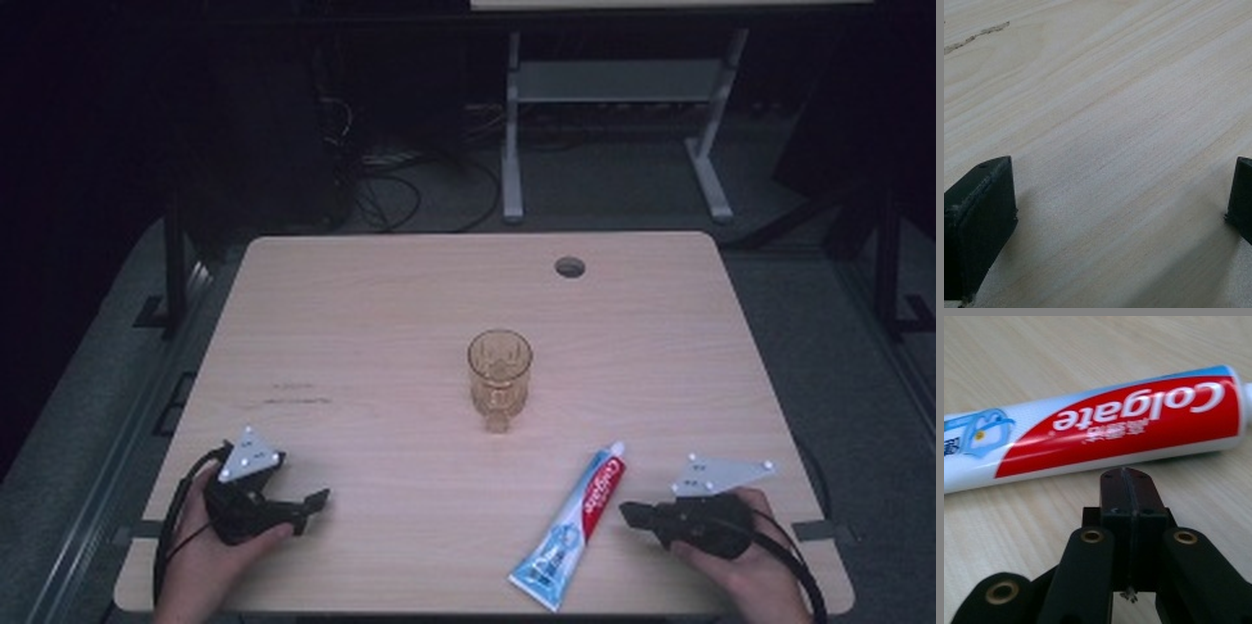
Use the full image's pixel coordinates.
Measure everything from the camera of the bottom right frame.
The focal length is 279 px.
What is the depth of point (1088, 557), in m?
0.063
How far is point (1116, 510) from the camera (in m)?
0.079
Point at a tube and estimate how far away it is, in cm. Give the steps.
Position in the image: (1080, 434)
Endpoints: (1064, 396), (1077, 471)
Size in pixels = √((1077 - 1064)² + (471 - 396)²) = 76 px
Physical size ≈ 3.6 cm
Distance = focal length · physical size / size in pixels = 279 · 3.6 / 76 = 13.2 cm
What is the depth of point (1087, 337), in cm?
20.2
